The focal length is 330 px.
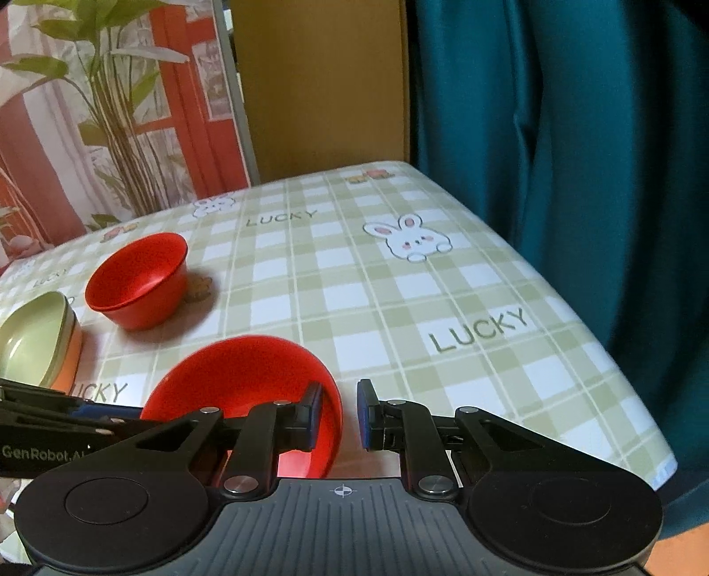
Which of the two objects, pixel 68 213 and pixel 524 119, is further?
pixel 68 213

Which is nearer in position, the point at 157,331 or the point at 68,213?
the point at 157,331

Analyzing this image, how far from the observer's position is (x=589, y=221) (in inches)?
9.73

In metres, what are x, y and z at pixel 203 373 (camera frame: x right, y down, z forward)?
(-0.079, 0.038, 0.181)

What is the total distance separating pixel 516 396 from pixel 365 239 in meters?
0.23

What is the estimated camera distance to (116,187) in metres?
0.53

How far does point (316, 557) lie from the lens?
0.129 ft

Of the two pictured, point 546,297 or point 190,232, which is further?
point 190,232

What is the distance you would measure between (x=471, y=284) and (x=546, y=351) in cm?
9.9

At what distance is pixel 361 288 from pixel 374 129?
409mm

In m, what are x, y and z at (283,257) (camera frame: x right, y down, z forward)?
(-0.059, -0.055, 0.354)

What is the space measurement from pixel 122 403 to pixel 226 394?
128 mm

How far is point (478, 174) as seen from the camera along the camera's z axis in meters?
0.48

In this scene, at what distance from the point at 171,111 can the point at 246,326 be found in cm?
45.6

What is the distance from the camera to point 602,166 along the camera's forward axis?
20.8 centimetres

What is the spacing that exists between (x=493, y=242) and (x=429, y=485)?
359mm

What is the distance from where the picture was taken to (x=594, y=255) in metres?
0.25

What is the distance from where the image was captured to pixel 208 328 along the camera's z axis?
288 millimetres

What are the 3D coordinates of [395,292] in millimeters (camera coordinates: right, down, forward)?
(51, -15, 297)

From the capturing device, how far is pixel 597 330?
269 millimetres

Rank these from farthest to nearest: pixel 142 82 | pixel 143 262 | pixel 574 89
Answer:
pixel 142 82, pixel 143 262, pixel 574 89

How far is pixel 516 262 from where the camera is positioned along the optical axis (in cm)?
32.2

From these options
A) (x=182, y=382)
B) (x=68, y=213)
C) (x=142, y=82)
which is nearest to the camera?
(x=182, y=382)
